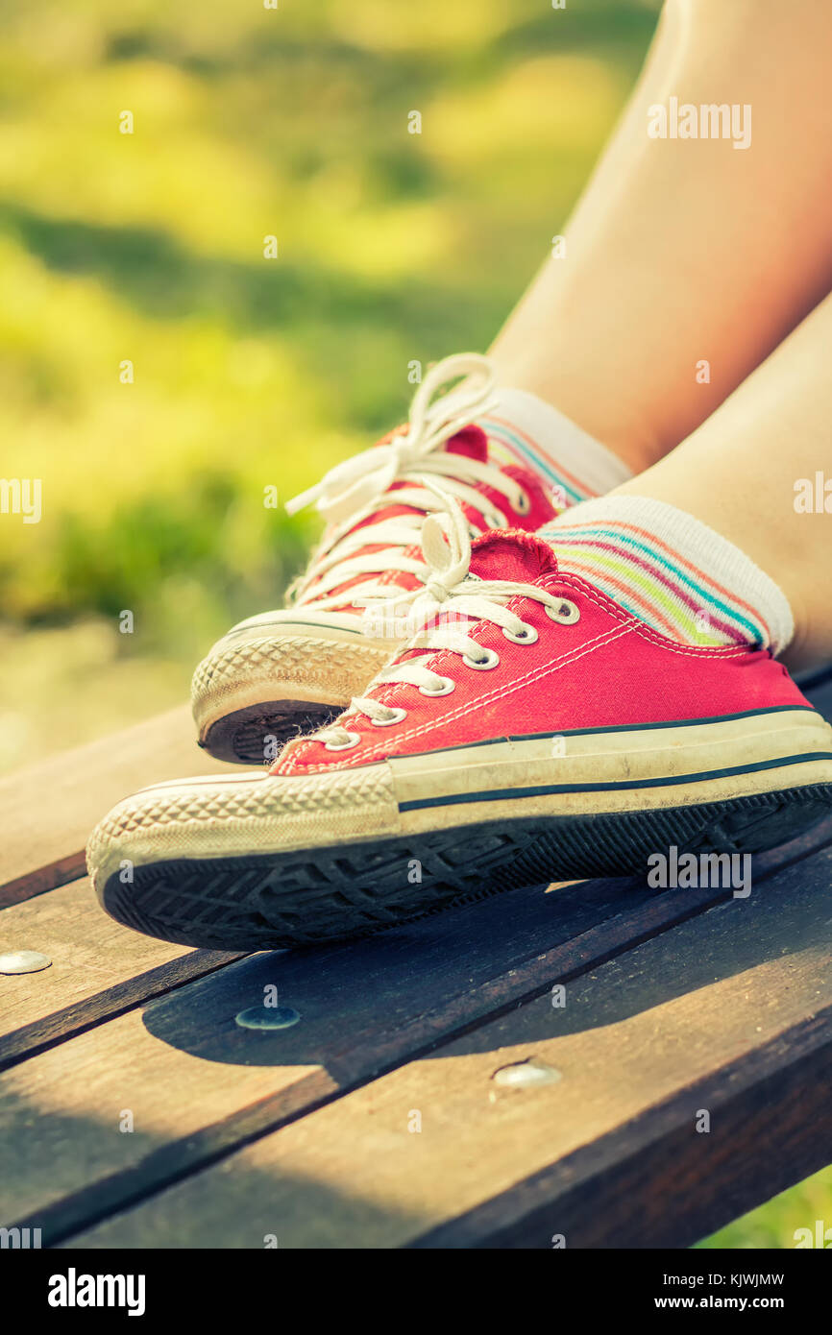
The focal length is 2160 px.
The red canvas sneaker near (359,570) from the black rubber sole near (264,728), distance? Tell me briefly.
Straight line: 7.4 centimeters.

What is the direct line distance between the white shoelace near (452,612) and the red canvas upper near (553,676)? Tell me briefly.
4.7 centimeters or so.

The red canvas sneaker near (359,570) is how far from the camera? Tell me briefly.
About 83.7 centimeters from the camera.

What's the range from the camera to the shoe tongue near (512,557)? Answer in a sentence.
I'd say 77.0 centimeters.

